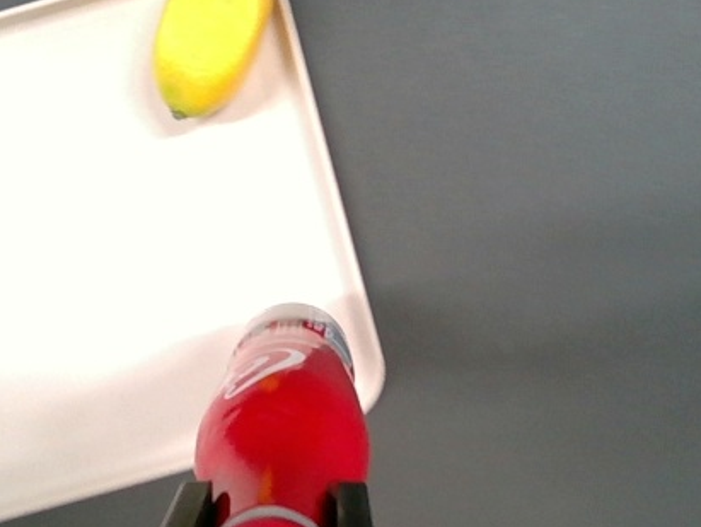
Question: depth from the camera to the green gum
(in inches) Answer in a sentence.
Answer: I'd need a view that shows the green gum, and this one doesn't.

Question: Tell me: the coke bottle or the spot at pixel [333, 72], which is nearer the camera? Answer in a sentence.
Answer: Between the coke bottle and the spot at pixel [333, 72], the one that comes first in depth is the coke bottle.

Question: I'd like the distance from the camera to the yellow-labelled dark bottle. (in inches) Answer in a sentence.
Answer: The camera can't see the yellow-labelled dark bottle from here.

